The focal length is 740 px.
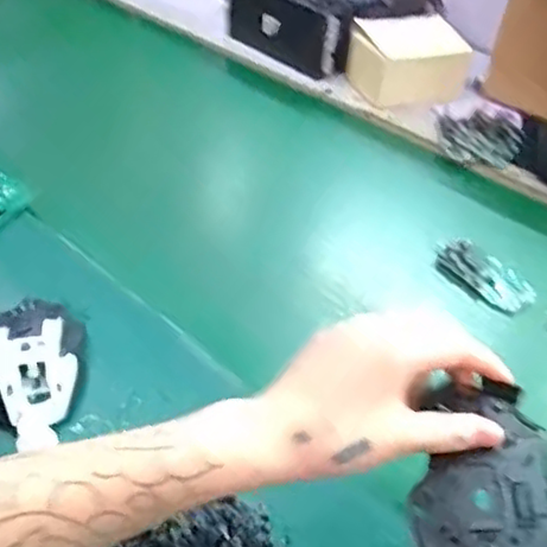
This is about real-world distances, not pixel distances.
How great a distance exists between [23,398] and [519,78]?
66.6 centimetres

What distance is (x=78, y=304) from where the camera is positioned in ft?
2.525

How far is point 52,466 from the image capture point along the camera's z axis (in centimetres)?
34.7

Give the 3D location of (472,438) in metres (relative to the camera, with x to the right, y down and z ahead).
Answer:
(0.103, 0.085, 0.382)

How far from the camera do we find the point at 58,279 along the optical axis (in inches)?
29.51

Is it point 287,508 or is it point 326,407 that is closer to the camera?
point 326,407

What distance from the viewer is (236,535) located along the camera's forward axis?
0.454m

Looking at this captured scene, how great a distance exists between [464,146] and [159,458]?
1.907 feet

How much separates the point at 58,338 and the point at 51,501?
0.753 ft

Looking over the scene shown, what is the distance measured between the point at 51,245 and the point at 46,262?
2.0cm

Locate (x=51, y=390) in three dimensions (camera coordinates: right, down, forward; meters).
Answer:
(-0.158, 0.084, 0.526)

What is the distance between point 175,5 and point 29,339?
0.971 metres

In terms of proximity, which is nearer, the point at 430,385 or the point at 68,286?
the point at 430,385

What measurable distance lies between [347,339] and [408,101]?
22.48 inches

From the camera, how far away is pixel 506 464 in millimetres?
388

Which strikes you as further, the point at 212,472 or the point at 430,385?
the point at 430,385

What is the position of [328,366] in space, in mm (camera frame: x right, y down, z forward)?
(28, 48, 379)

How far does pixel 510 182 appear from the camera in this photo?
2.612 ft

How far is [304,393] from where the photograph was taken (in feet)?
1.228

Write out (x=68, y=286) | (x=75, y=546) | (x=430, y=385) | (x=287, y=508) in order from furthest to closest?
(x=68, y=286), (x=287, y=508), (x=430, y=385), (x=75, y=546)

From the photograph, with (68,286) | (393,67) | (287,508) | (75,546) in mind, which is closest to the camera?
(75,546)

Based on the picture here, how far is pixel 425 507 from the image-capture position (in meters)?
0.388

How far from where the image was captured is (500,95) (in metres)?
0.907
